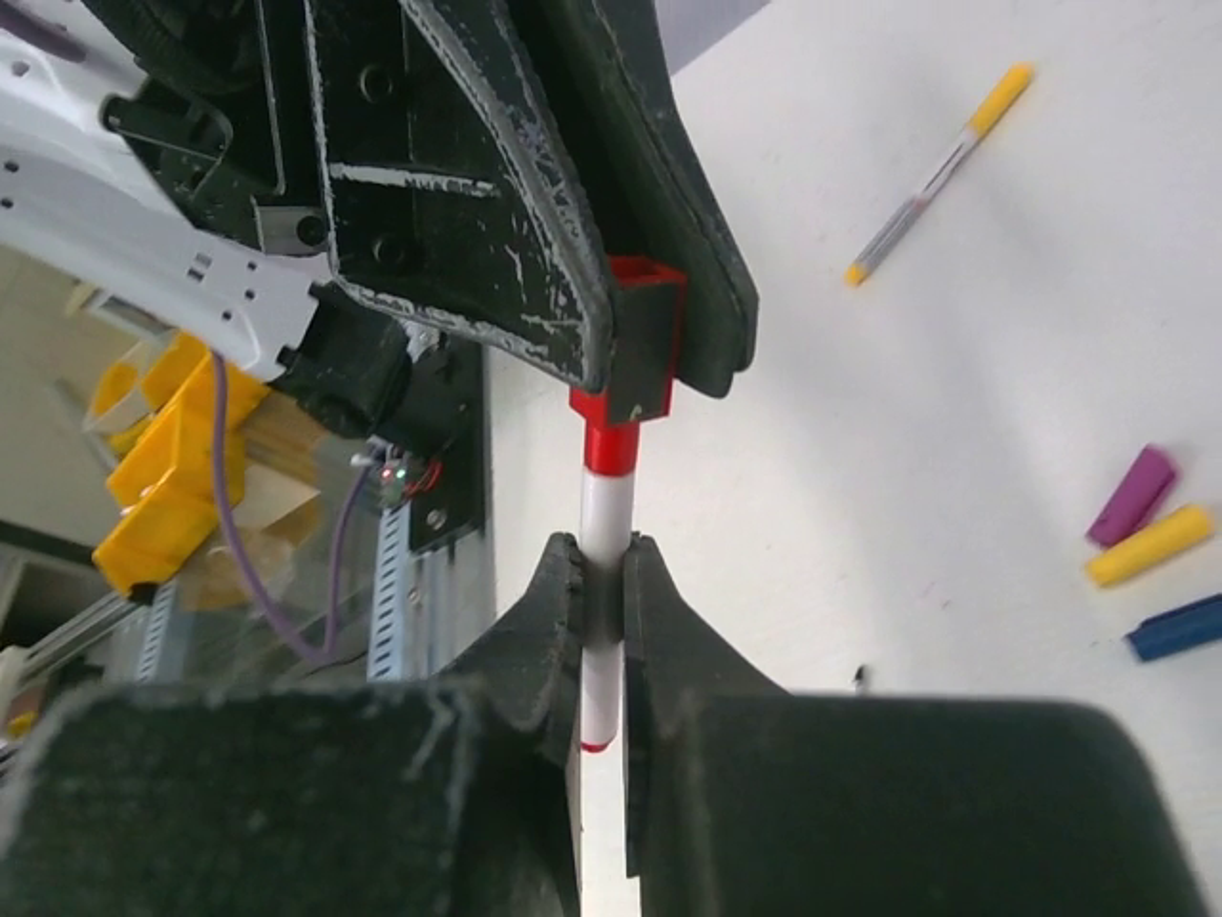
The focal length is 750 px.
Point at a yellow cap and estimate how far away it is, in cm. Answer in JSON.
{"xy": [1007, 90], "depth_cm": 38.3}
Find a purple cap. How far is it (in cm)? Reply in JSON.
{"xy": [1152, 476], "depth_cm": 27.2}
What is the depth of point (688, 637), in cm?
9.3
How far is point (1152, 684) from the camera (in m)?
0.254
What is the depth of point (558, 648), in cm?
8.9
